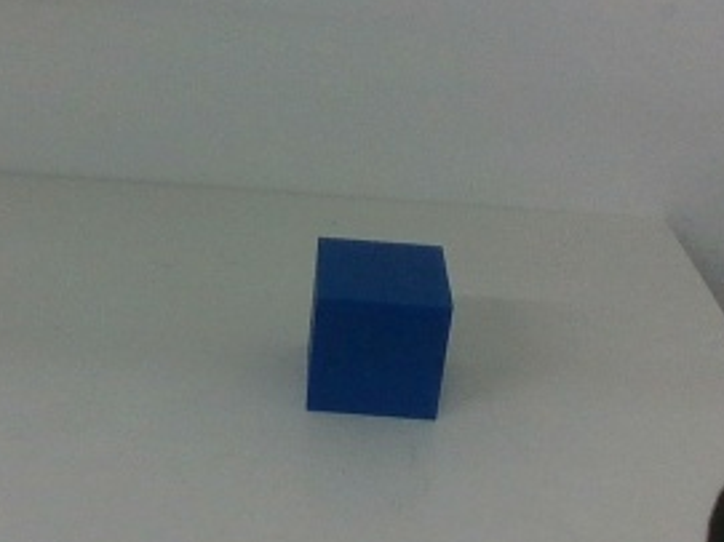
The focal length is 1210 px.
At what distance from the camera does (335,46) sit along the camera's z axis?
0.619 m

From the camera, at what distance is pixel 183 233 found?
59.1 centimetres

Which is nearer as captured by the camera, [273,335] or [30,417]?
[30,417]

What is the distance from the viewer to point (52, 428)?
437 millimetres

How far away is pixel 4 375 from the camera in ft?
1.523

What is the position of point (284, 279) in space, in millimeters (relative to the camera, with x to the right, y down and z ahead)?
(-36, 4, 563)

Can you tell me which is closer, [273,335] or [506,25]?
[273,335]

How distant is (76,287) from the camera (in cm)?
53.3

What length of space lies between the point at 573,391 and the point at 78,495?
212 mm

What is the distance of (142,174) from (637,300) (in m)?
0.265

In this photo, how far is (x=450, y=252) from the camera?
61.0 cm

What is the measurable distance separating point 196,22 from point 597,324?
248 mm

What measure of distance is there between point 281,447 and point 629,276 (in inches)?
9.45

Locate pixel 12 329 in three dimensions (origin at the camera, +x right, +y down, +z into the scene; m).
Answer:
(-0.146, 0.025, 0.494)

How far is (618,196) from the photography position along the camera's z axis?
665 millimetres

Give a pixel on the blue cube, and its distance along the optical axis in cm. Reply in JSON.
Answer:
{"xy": [380, 329], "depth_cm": 44.4}

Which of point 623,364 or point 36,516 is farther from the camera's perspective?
point 623,364

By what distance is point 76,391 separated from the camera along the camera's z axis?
0.462m
